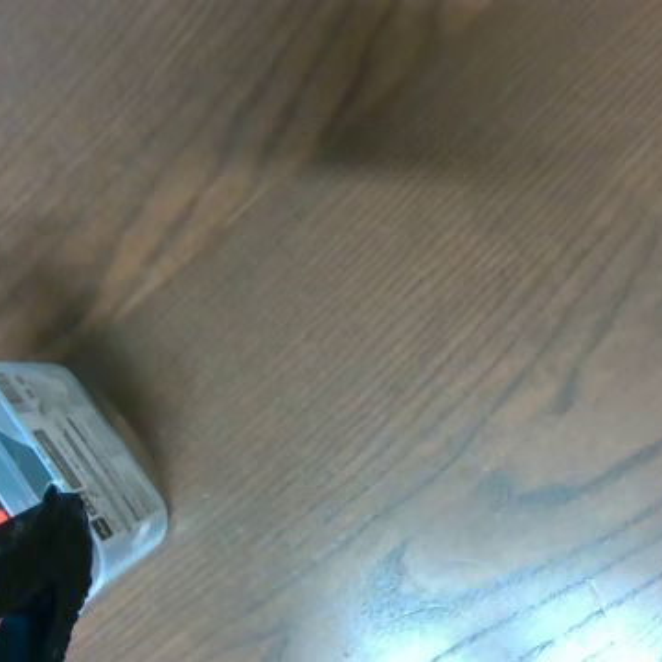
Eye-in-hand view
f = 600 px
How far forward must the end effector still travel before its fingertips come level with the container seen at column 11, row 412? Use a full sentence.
Looking down the gripper's axis, the fingertips are behind the container by 13.0 cm.
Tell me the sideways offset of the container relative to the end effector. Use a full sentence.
Laterally, the container lies away from the gripper tips by 15.0 cm to the left.
